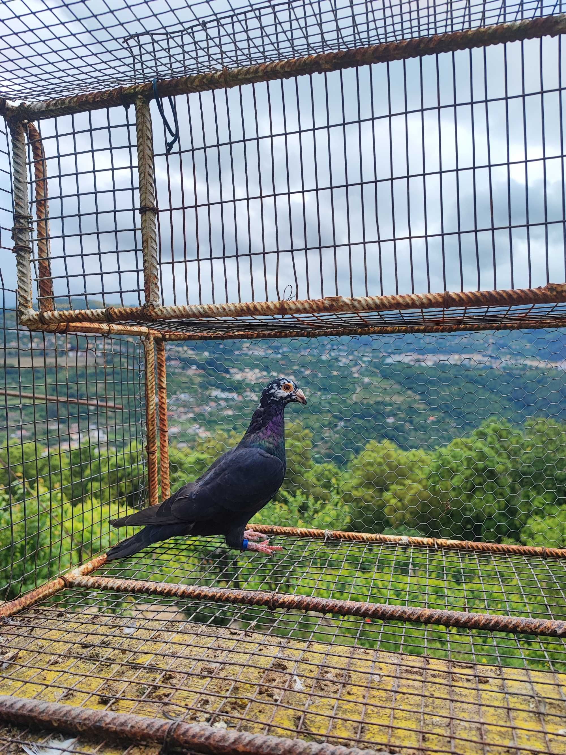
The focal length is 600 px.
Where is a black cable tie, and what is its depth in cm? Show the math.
Position in the image: (164, 119)
Endpoints: (155, 78), (173, 146)
Size in the image = sqrt((173 - 155)**2 + (146 - 78)**2) = 70 px
True size ~ 11.1 cm
Distance = focal length * true size / size in the image = 600 * 11.1 / 70 = 95.1 cm
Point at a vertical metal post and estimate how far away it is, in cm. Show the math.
Position in the image: (146, 202)
Endpoints: (140, 96), (148, 312)
Size in the image = sqrt((148 - 140)**2 + (312 - 96)**2) = 216 px
True size ~ 33.7 cm
Distance = focal length * true size / size in the image = 600 * 33.7 / 216 = 93.6 cm
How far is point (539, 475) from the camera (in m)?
1.373
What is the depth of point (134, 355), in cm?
129.0
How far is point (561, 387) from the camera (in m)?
1.365
